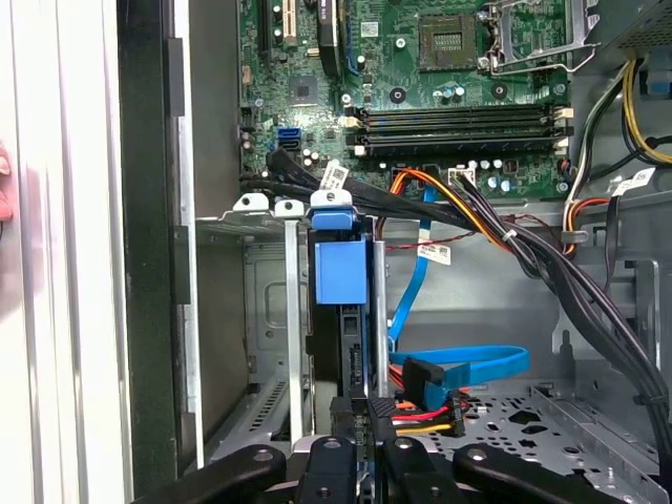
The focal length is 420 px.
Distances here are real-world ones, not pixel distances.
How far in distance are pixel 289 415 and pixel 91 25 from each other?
354mm

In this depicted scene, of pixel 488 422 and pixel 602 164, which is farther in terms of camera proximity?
pixel 602 164

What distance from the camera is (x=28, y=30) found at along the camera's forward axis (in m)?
0.351

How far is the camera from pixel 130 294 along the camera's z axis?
0.537 ft

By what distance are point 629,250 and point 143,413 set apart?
10.57 inches

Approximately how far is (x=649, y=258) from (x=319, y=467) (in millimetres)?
222

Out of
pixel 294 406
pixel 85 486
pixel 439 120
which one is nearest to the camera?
pixel 294 406

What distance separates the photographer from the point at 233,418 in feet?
0.872

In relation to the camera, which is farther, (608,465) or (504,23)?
(504,23)

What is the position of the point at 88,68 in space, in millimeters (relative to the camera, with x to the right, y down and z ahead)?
(-207, -159, 348)

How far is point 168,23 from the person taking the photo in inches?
6.56

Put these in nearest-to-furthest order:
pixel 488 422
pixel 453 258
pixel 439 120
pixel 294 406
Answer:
pixel 294 406 → pixel 488 422 → pixel 439 120 → pixel 453 258

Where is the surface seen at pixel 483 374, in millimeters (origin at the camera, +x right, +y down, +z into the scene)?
(63, 49, 173)

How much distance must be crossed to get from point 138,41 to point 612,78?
324mm

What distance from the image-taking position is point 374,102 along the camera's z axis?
31.4cm

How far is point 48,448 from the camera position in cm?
35.2

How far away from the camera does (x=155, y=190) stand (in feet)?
0.535

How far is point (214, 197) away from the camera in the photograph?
24.4cm

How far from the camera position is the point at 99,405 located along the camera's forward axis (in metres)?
0.349

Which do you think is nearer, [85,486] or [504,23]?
[504,23]

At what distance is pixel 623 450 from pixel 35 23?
522 mm

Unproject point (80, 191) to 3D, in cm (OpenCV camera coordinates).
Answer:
(-21.4, -5.5, 35.0)

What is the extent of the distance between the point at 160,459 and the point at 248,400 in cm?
14.7
